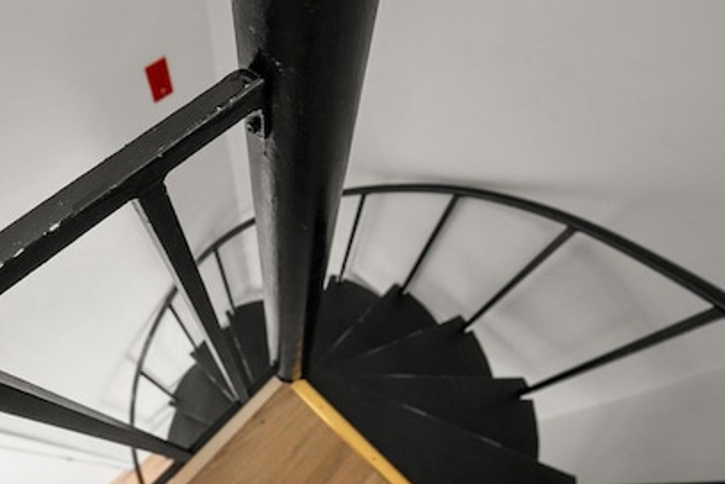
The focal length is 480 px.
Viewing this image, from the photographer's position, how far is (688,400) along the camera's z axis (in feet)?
5.14

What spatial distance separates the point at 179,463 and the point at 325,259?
0.63 metres

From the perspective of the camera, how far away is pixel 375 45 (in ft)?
5.54

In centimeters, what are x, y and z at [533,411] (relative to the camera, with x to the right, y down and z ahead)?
(60, 63, 182)

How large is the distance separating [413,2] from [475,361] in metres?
1.42

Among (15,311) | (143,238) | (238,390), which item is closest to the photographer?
(238,390)

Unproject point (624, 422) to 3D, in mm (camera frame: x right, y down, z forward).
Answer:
(907, 649, 1819)

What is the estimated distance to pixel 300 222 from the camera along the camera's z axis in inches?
24.0

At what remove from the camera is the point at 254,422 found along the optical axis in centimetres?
110

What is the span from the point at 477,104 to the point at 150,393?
3054 millimetres

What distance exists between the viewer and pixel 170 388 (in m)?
3.58

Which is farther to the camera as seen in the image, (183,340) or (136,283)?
(183,340)

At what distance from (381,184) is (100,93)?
3.82 feet

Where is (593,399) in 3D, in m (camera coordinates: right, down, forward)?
(0.91, 0.64, 2.05)

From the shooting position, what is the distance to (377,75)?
177 cm

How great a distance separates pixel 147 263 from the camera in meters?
2.26

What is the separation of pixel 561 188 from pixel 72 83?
1579 mm

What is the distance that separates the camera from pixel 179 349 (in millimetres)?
3308

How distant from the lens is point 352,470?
107cm

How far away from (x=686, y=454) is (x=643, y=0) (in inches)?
47.2

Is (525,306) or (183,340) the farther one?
(183,340)

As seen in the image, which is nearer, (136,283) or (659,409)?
(659,409)

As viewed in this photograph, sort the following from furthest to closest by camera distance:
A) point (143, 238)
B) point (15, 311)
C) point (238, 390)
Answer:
point (143, 238) > point (15, 311) > point (238, 390)
